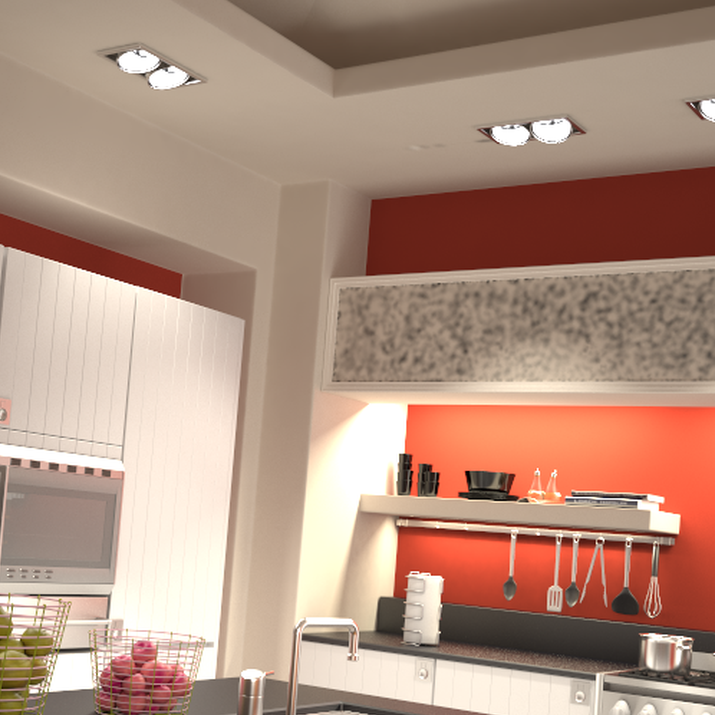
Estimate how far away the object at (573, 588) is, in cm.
561.8
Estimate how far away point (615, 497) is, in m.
5.373
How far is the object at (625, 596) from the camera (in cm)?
549.9
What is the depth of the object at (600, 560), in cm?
556.4
